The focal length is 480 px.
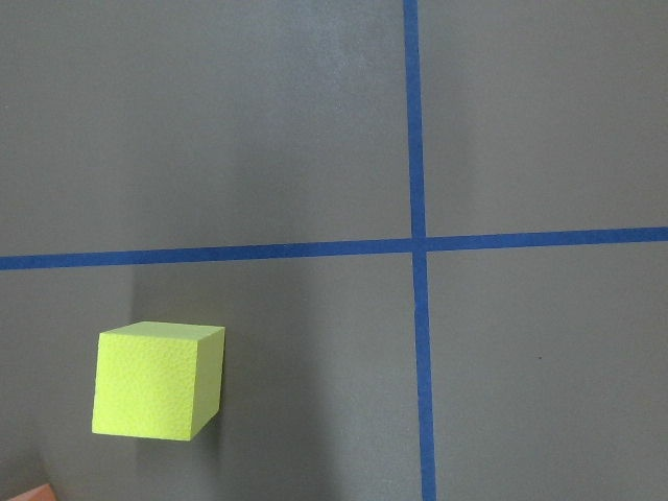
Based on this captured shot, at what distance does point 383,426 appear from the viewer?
0.344 m

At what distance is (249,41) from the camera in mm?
345

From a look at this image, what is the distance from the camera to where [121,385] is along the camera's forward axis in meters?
0.285

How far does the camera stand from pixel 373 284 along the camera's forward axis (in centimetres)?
34.3

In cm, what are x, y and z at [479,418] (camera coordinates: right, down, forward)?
(10.3, 12.0, 34.1)

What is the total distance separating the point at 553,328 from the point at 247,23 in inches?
12.08

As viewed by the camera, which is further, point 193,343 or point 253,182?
point 253,182

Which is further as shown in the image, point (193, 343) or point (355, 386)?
point (355, 386)

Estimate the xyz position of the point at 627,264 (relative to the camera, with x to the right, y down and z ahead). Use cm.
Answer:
(20.5, 1.1, 33.5)

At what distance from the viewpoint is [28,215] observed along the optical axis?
0.354 meters

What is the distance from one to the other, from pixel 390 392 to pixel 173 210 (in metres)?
0.204

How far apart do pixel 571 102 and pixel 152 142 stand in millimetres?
298

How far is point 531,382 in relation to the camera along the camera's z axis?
0.339 m

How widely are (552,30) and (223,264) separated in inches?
11.20

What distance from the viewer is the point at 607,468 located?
1.108 feet

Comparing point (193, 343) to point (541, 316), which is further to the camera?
point (541, 316)

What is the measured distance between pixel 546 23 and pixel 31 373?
1.472 feet

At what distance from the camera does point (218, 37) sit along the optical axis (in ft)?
1.136

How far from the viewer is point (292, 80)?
34.4cm

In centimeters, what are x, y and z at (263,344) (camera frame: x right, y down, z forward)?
(-5.1, 7.0, 34.8)

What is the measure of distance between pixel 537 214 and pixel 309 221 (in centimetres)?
16.0
